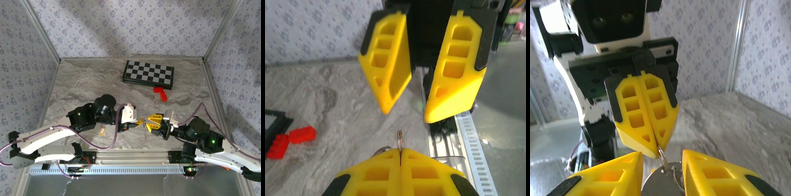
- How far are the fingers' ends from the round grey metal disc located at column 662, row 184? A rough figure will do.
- 0.03 m
